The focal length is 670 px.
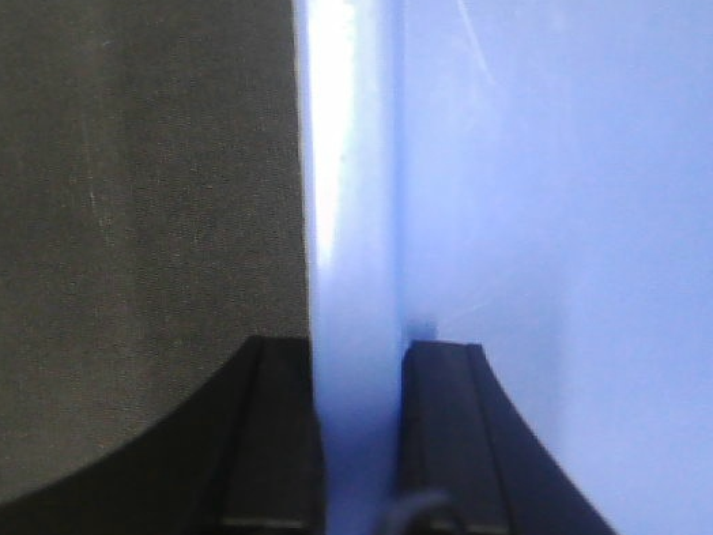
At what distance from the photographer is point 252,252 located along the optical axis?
0.32 meters

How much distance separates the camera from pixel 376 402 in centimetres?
9.9

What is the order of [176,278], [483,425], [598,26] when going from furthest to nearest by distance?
[176,278] → [598,26] → [483,425]

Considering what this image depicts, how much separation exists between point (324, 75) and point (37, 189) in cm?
28.4

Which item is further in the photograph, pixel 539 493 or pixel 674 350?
pixel 674 350

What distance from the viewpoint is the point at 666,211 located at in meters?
0.15

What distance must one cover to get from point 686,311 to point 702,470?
4.0 centimetres

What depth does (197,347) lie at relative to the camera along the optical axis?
0.32 m

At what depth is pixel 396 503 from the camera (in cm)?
9.6

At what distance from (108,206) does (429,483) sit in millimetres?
291

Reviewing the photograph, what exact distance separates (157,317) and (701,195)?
0.25 m

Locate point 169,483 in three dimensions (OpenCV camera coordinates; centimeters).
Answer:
(-1.9, 2.2, 7.0)

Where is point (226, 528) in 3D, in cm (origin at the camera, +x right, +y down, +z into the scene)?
(-1.4, 2.8, 7.2)

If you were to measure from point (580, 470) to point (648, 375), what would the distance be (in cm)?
2.9

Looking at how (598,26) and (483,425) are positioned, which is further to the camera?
(598,26)

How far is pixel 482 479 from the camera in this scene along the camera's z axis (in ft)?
0.25

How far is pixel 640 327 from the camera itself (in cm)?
15.2

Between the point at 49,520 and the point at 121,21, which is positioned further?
the point at 121,21

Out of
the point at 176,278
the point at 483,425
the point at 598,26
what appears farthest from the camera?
the point at 176,278

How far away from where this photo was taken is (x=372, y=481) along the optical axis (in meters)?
0.10

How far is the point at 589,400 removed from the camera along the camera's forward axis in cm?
15.9

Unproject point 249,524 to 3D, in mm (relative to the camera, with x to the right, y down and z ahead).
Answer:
(-11, 27, 73)

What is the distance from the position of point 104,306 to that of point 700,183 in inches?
10.69
